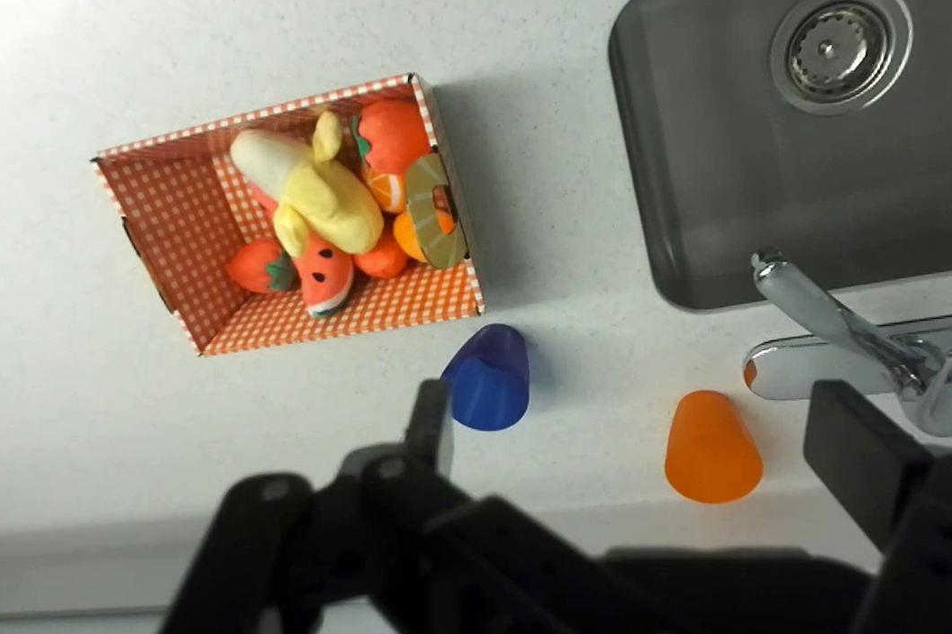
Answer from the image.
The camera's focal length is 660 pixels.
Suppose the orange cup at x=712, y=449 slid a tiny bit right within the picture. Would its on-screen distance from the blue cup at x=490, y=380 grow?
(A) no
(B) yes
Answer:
(B) yes
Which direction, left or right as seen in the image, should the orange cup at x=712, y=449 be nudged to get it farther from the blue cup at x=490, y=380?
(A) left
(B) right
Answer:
(B) right
